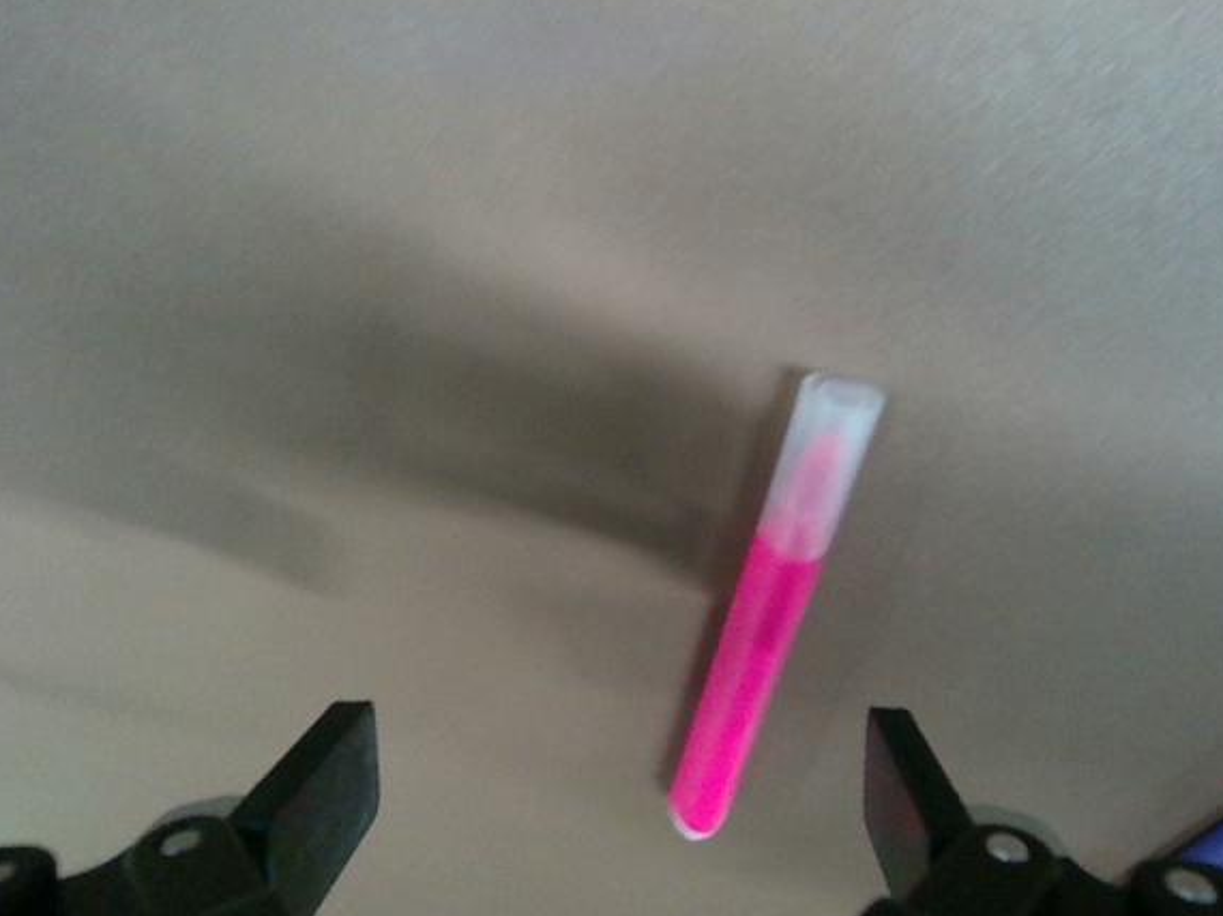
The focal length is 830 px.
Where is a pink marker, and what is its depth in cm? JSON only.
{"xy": [835, 412], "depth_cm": 15.7}
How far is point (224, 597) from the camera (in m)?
0.194
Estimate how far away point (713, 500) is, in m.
0.176
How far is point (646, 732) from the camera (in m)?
0.213
